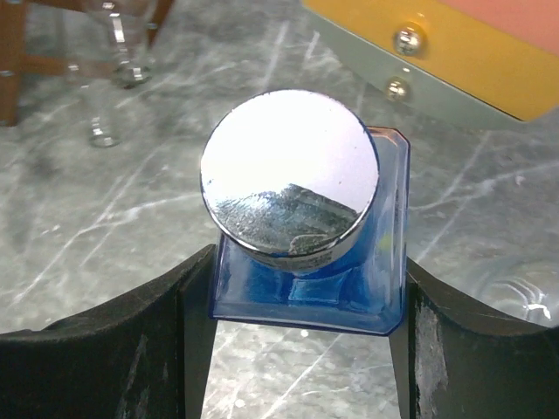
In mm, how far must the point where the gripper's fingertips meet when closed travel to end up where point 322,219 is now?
69

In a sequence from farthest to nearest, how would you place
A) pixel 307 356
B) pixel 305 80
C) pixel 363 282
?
pixel 305 80 → pixel 307 356 → pixel 363 282

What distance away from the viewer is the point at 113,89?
1.563ft

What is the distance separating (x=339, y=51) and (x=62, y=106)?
34.5cm

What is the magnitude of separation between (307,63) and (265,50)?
5.4 cm

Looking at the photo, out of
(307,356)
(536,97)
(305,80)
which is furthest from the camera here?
(305,80)

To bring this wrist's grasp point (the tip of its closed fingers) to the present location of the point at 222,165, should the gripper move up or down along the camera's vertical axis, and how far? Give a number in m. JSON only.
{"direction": "up", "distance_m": 0.028}

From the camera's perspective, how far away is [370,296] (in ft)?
0.35

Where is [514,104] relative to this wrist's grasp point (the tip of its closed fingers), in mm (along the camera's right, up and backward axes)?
(165, 97, -115)

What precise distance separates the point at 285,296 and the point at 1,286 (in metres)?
0.48

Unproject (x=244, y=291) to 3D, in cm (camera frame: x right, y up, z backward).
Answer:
(-1.0, -2.4, -11.4)

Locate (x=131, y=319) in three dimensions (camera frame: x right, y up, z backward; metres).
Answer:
(-0.030, -0.022, -0.080)

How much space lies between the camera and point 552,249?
0.34m

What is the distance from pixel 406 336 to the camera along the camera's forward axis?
0.10 m

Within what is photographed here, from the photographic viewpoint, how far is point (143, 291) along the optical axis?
0.10 m

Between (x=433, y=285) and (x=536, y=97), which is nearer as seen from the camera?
(x=433, y=285)

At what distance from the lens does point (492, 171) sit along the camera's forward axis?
365 mm

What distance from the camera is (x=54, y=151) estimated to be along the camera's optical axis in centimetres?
47.9

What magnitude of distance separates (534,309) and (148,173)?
0.43 metres

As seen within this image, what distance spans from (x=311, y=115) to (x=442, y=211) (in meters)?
0.33

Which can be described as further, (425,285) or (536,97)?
(536,97)

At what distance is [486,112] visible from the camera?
29.4 centimetres

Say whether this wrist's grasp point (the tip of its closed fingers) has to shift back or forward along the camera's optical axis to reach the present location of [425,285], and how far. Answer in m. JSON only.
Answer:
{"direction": "back", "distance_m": 0.053}

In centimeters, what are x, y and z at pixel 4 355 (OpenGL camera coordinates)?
(-3.3, -1.8, -5.0)

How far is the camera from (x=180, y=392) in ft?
0.34

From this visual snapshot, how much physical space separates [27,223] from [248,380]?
0.32 meters

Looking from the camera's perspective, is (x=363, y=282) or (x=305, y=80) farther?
(x=305, y=80)
